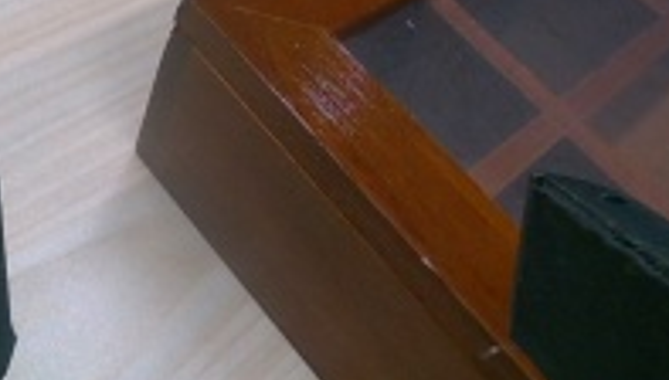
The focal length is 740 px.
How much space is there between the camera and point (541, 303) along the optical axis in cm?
9.6

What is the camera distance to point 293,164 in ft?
0.51

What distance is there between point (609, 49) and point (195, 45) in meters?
0.12

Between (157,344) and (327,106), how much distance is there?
0.07m

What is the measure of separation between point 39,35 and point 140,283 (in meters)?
0.08

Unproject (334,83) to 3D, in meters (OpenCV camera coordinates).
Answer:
(-0.001, -0.022, 0.156)

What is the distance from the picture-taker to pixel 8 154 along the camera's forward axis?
7.08 inches

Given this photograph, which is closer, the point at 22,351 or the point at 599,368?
the point at 599,368

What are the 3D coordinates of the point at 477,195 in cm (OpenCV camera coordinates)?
(2.7, 0.1, 15.4)

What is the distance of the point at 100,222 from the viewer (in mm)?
182

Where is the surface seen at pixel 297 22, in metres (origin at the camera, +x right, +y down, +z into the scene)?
(-0.009, -0.036, 0.160)

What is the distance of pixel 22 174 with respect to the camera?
0.18 metres

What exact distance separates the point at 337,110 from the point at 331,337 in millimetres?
54

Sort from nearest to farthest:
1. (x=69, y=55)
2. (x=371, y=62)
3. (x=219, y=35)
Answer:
1. (x=219, y=35)
2. (x=371, y=62)
3. (x=69, y=55)

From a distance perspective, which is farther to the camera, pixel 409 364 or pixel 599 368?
pixel 409 364

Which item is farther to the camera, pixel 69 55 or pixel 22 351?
pixel 69 55

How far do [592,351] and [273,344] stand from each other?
0.354ft

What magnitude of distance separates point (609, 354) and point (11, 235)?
5.40 inches

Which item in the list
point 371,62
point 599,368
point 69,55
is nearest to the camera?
point 599,368

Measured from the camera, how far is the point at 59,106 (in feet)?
0.63

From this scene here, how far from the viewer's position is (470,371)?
0.487 ft

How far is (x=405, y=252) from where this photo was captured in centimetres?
14.5

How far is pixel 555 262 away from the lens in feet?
0.31
